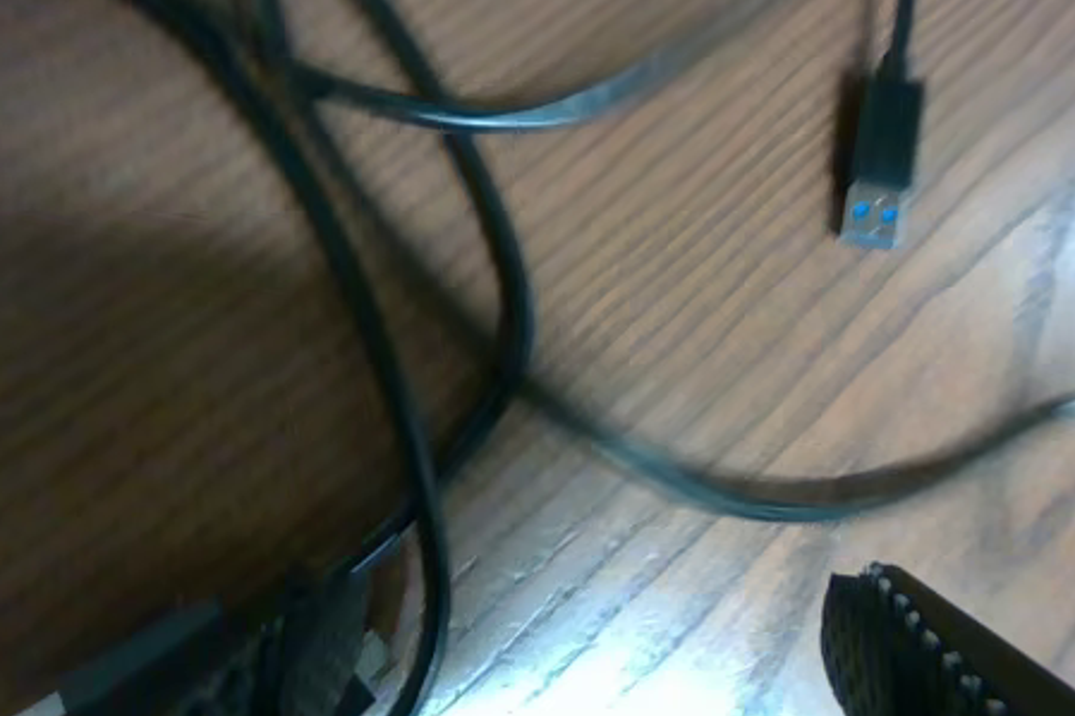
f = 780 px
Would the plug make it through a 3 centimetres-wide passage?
Yes.

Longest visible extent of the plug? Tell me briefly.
I make the plug about 4.0 centimetres.

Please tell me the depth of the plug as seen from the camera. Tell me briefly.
Depth: 17.4 centimetres.

